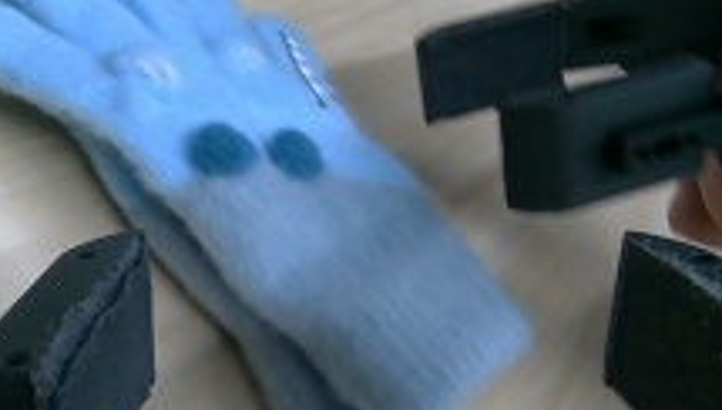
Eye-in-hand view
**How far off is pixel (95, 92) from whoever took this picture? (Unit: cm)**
~13.2 centimetres

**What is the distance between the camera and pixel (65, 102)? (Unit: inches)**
~5.2 inches

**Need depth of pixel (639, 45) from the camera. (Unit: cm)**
~19.4 centimetres

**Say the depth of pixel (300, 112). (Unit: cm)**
~16.3 centimetres

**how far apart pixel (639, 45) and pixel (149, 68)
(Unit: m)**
~0.126 metres

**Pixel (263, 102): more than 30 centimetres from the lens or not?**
No

